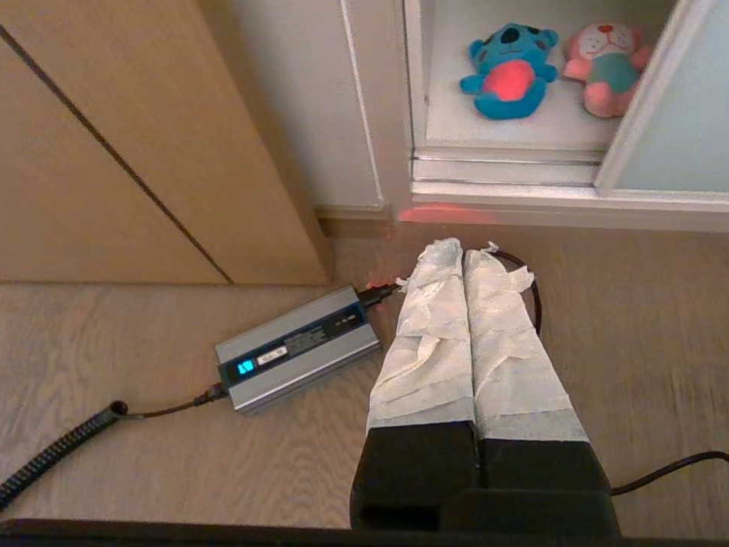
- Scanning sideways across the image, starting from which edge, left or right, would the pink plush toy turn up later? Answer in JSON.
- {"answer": "left"}
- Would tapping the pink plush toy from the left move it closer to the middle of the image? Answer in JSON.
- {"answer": "no"}
